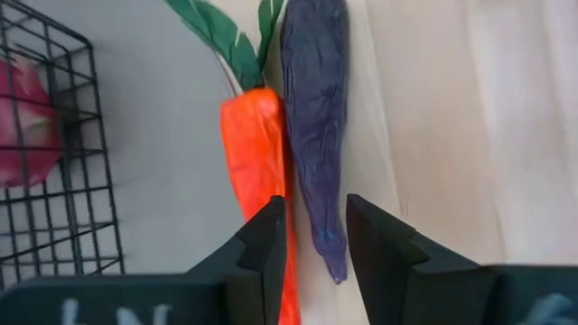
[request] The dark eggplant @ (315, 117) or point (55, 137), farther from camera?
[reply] Point (55, 137)
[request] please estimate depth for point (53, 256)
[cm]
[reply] ~25.3 centimeters
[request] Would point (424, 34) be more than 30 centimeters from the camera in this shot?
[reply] No
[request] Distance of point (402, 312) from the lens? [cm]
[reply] ~6.6 centimeters
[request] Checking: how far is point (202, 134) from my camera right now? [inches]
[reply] ~8.0 inches
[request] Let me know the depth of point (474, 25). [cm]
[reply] ~14.9 centimeters
